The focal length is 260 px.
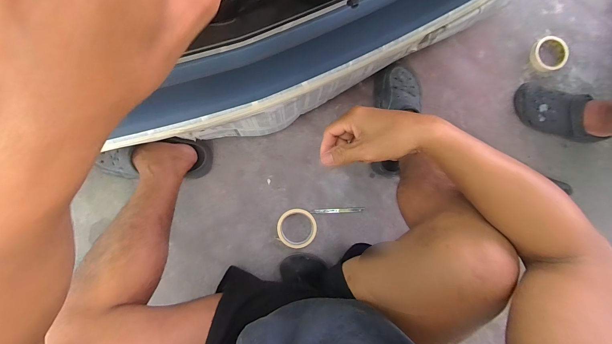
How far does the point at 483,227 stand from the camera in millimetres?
307

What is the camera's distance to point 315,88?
0.508m

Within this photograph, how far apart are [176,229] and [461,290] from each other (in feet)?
2.004

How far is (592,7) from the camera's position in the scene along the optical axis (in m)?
0.764

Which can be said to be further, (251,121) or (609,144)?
(609,144)

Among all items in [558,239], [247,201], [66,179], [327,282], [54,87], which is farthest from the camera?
[247,201]

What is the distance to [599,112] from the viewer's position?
0.701 meters

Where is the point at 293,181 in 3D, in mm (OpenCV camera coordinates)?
(-32, 24, 680)

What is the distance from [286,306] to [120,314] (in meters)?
0.259

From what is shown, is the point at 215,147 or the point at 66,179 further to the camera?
the point at 215,147

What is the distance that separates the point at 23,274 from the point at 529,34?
3.528ft

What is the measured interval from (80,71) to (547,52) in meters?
1.068

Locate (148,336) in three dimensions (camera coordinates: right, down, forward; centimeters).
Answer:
(-24.4, 25.4, 40.6)

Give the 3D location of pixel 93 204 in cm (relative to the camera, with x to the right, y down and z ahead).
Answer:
(-50.0, 7.7, 61.9)

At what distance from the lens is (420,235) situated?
35.5 centimetres

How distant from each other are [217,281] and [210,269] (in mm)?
34

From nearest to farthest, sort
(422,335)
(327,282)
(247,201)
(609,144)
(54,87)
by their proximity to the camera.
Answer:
(54,87) < (422,335) < (327,282) < (247,201) < (609,144)

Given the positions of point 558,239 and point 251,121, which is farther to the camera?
point 251,121

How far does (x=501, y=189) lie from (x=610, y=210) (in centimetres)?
94.6

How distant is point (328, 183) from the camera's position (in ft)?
2.266

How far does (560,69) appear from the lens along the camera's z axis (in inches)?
30.02

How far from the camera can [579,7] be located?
2.497ft

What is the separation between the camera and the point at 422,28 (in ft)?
1.661
